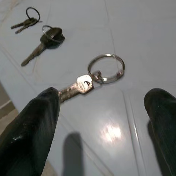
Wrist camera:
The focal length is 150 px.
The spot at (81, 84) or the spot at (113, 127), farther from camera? the spot at (81, 84)
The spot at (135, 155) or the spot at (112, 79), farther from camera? the spot at (112, 79)
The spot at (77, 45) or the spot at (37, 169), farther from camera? the spot at (77, 45)
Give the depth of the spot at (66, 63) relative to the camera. 19.1 cm
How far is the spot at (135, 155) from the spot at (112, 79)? 7.7 cm
